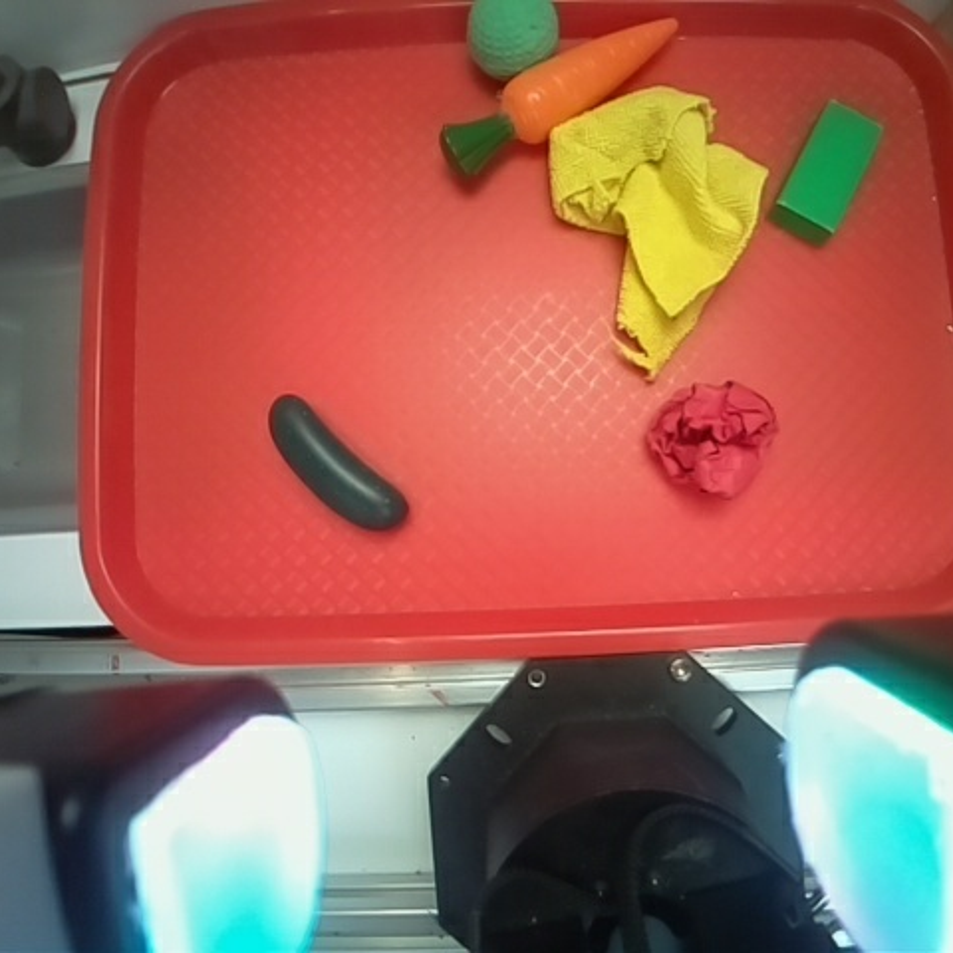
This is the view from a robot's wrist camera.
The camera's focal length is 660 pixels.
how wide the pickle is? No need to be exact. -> 0.02 m
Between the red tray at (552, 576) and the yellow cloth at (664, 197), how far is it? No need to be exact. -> 0.17 m
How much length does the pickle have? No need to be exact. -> 0.07 m
